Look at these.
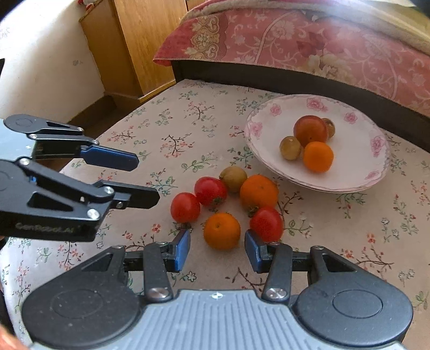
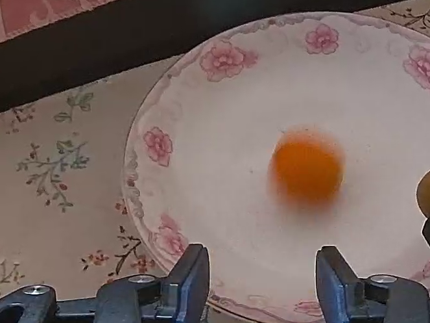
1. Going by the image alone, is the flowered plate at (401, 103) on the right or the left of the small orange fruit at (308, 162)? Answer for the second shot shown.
Right.
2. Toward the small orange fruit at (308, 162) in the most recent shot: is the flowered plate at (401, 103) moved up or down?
Down.
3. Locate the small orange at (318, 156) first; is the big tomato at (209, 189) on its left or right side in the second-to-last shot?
Left.
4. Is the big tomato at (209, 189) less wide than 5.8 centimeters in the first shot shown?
Yes.
